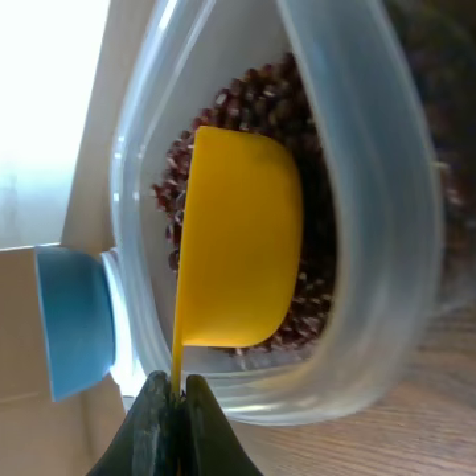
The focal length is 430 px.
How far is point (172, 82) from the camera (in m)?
0.151
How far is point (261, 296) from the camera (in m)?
0.103
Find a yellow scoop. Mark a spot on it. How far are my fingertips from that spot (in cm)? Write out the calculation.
Where the fingertips would meet: at (181, 394), depth ≈ 9.5 cm
Yellow scoop: at (243, 213), depth ≈ 10.3 cm
Ahead = object depth - fingertip depth = 10.3 - 9.5 = 0.8 cm
Right of the fingertips ≈ 1.5 cm
Down from the fingertips ≈ -4.0 cm
Straight-line distance = sqrt(ahead^2 + right^2 + down^2) = sqrt(0.8^2 + 1.5^2 + (-4.0)^2) = 4.3 cm
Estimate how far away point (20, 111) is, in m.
0.646
